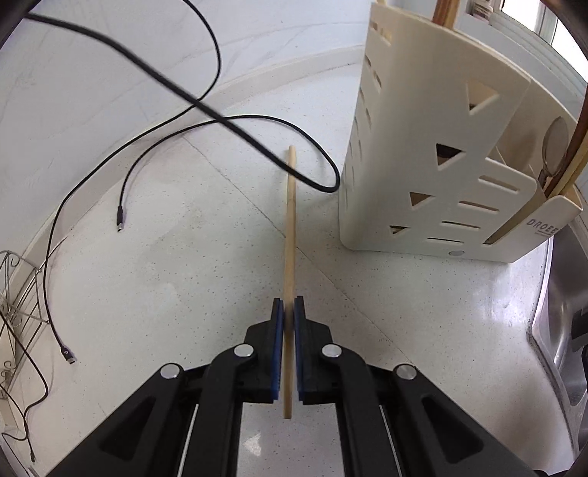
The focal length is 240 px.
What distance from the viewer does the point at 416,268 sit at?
6.98 inches

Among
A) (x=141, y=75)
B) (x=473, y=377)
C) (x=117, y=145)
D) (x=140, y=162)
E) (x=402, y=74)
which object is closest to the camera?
(x=402, y=74)

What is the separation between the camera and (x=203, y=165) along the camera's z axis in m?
0.234

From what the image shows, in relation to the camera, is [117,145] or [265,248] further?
[117,145]

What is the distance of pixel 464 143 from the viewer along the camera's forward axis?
7.9 centimetres

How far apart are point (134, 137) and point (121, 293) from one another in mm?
189

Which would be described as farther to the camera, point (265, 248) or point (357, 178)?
point (265, 248)

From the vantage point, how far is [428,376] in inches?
5.34

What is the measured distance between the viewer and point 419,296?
0.544ft

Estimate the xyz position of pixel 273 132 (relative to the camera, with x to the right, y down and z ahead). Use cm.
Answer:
(-2.3, -12.4, 25.5)

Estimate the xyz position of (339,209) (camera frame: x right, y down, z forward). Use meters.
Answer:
(0.038, -0.025, 0.197)

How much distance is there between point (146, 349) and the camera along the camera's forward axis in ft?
0.483

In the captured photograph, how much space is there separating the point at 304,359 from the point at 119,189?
287 millimetres

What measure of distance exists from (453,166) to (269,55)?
1.041 feet

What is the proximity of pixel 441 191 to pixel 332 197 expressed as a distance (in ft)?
0.364

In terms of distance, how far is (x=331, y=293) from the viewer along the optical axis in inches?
6.66

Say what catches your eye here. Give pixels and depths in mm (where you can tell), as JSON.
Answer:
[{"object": "wire rack", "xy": [10, 299]}, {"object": "spoon", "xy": [555, 145]}, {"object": "white speckled countertop", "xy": [179, 268], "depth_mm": 180}, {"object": "pale wooden chopstick", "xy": [290, 237]}]

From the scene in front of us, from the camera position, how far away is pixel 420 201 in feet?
0.395
